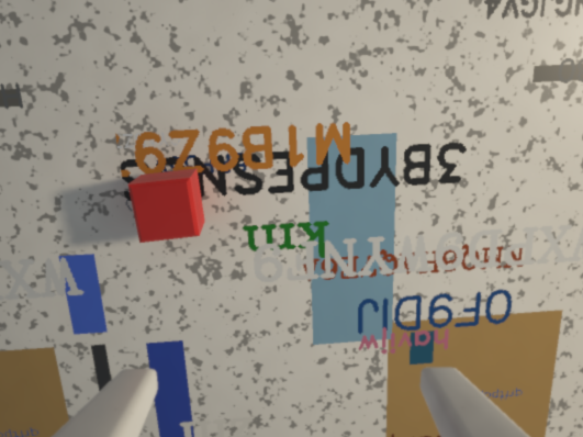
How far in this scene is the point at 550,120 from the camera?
205mm

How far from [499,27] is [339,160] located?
0.283 ft

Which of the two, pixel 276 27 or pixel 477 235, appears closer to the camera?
pixel 276 27

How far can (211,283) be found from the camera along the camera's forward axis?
0.21 meters

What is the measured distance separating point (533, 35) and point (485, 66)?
23mm

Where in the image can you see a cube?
(167, 205)

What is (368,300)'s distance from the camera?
222 mm

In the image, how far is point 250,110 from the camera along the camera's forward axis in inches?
7.60

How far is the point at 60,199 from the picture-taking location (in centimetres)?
19.7

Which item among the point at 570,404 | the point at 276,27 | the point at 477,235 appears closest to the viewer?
the point at 276,27

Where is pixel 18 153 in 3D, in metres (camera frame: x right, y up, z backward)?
(-0.116, 0.028, -0.190)

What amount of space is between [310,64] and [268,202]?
6.2cm

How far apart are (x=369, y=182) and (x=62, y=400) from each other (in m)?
0.18

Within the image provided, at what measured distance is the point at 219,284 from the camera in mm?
214

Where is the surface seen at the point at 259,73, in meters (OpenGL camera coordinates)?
(-0.013, 0.061, -0.189)

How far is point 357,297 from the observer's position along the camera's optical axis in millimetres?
221

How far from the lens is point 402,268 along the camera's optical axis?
0.22 m
